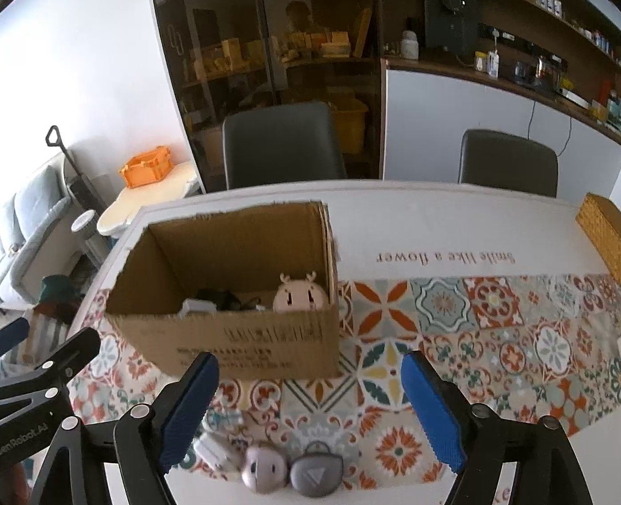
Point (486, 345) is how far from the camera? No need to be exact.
roughly 306 mm
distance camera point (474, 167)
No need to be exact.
roughly 580 mm
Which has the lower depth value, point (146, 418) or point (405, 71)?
point (146, 418)
